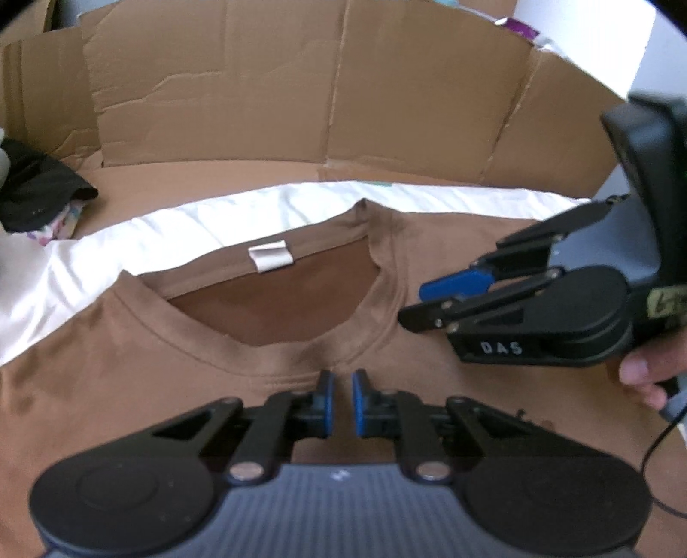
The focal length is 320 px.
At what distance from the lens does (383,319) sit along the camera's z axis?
7.48 inches

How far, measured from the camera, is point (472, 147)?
13.32 inches

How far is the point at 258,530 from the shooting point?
0.04 m

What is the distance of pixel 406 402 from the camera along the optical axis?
93 mm

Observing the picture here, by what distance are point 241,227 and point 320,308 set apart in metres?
0.09

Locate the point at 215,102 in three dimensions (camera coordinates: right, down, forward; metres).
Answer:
(-0.139, -0.213, 0.284)

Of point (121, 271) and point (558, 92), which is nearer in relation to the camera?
point (121, 271)

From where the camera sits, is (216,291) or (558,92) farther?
(558,92)

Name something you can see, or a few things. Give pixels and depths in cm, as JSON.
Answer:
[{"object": "white neck label", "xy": [269, 257], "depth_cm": 20.5}, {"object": "brown cotton T-shirt", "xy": [129, 386], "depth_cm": 13.7}, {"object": "white sheet", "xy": [193, 224], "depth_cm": 21.9}, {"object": "brown corrugated cardboard wall", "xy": [300, 86], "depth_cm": 27.9}]

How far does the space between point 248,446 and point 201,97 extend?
0.36 metres

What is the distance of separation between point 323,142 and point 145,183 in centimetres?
20.8

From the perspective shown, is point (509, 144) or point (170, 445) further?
point (509, 144)

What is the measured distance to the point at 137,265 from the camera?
187 mm

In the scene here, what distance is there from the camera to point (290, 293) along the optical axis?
0.633 feet

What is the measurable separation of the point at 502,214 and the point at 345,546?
1.155 feet

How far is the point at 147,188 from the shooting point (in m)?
0.28

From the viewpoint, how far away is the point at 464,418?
0.08 meters

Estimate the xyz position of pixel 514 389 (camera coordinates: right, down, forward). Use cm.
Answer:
(10.8, 5.9, 17.3)
